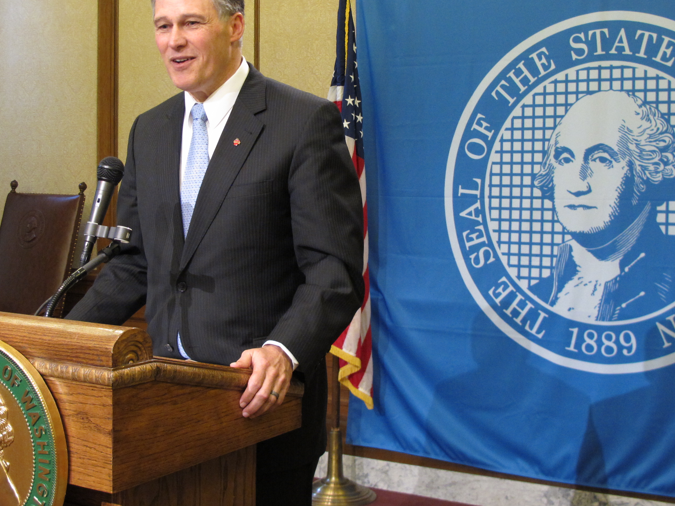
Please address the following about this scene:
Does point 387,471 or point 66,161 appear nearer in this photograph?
point 387,471

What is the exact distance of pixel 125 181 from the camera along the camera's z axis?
177 centimetres

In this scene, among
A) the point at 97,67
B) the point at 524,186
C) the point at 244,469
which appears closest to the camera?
the point at 244,469

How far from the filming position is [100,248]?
4.22 meters

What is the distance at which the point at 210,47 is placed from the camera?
1522 mm

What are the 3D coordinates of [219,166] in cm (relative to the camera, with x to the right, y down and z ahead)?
(-23, -17, 151)

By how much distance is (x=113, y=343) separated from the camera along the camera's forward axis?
944 millimetres

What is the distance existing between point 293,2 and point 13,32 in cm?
194

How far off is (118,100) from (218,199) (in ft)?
10.2

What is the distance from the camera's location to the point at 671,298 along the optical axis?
3.06 metres

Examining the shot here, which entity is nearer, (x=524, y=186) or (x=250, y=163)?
(x=250, y=163)

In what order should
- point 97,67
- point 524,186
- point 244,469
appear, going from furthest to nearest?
point 97,67, point 524,186, point 244,469

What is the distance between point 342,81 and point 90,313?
2025 millimetres

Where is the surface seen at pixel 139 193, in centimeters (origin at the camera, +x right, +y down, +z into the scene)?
(-42, -13, 167)

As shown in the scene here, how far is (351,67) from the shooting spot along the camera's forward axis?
11.2 ft

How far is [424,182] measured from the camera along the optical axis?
345 centimetres

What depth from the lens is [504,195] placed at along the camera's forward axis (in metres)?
3.31

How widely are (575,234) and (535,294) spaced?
0.29 meters

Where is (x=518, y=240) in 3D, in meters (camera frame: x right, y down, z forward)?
(0.75, -0.05, 3.29)

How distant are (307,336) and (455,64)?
231cm

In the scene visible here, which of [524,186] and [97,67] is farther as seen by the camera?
[97,67]

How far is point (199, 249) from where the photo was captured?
59.1 inches

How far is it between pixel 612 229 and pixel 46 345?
2.59 metres
